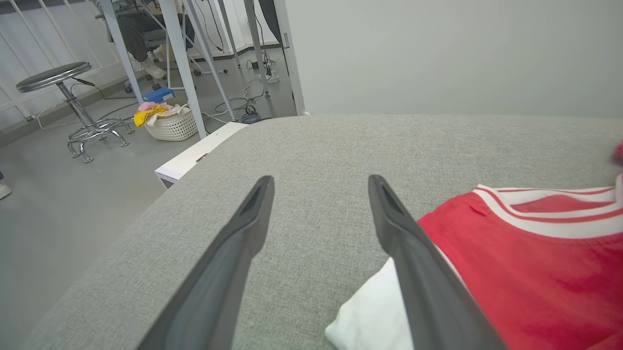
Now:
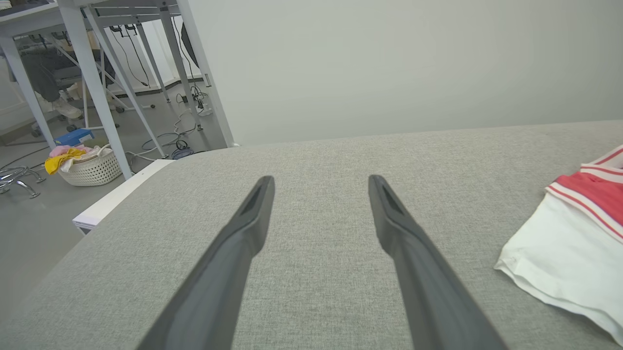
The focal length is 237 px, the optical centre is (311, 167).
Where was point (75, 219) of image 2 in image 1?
[157, 170]
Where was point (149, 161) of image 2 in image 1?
[221, 123]
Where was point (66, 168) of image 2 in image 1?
[151, 122]
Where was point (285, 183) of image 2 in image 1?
[385, 164]
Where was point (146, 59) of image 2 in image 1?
[222, 23]
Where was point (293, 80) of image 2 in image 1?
[384, 42]
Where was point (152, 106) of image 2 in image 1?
[224, 71]
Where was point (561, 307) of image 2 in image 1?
out of view
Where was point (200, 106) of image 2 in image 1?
[268, 73]
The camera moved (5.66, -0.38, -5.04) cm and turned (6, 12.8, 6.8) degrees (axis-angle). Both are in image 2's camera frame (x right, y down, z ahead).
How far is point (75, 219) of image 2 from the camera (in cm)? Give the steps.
Same point in image 1: (157, 170)
Lens distortion: too large to triangulate
Depth by eye ≈ 65.2 cm
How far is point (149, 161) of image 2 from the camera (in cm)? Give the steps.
Same point in image 1: (221, 123)
Lens distortion: small
Corrected for the turn = (221, 123) rotated by (-6, -12.8, -6.8) degrees = (151, 160)
Parallax in x = 151 - 149 = 2 px, too small to triangulate
Depth by eye ≈ 128.5 cm
